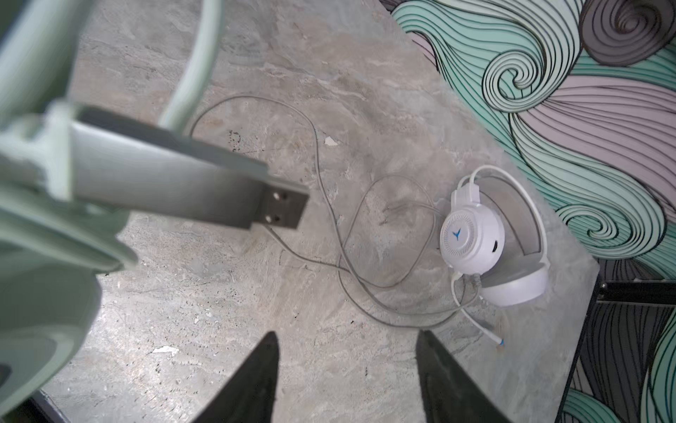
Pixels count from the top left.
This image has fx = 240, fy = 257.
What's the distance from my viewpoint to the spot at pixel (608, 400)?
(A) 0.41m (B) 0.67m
(A)
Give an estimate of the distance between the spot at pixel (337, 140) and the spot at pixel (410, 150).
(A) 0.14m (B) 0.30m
(A)
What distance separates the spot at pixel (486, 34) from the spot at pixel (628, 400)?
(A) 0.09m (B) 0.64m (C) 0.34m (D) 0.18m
(B)
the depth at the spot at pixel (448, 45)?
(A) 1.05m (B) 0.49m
(B)
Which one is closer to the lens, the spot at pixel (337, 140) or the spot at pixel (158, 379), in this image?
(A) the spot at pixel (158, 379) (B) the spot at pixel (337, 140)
(A)
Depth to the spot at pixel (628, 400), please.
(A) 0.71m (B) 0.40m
(B)
